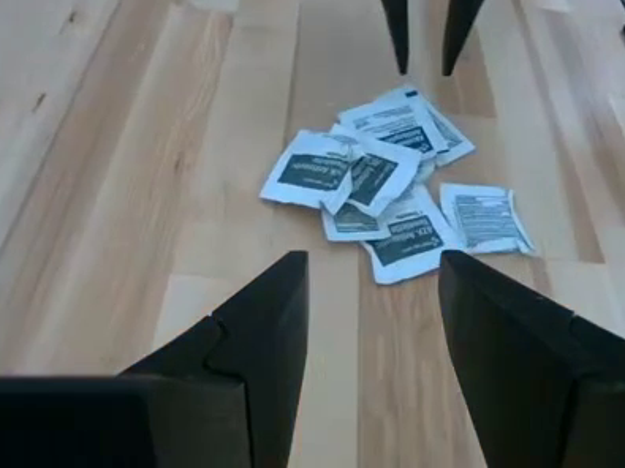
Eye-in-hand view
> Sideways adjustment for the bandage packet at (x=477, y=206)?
My estimate is 6.9 cm right.
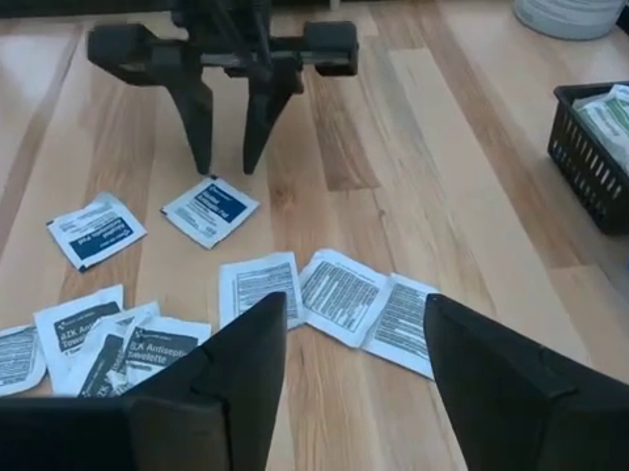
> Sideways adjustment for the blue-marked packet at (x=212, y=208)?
My estimate is 8.4 cm left.
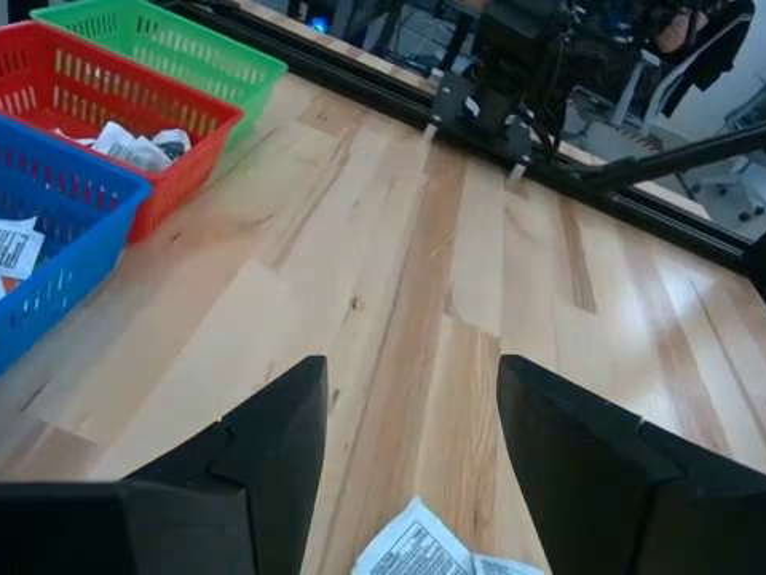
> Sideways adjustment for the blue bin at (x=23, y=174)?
My estimate is 18.9 cm left.
